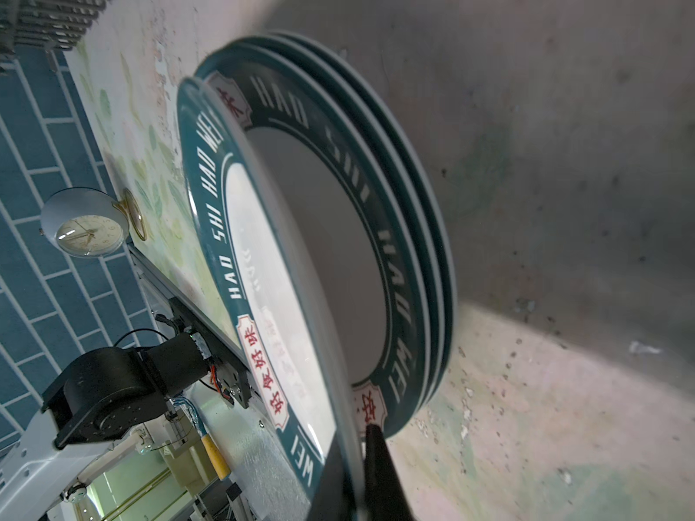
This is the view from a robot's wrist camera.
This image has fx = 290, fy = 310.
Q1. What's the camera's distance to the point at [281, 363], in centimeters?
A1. Roughly 19cm.

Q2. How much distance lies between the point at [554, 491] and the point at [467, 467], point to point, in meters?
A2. Roughly 0.04m in a straight line.

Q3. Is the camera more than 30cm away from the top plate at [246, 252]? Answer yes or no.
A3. No.

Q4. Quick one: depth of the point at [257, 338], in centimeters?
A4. I'd say 20cm.

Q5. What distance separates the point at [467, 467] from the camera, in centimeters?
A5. It's 15cm away.

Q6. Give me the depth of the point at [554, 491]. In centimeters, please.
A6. Estimated at 12cm.

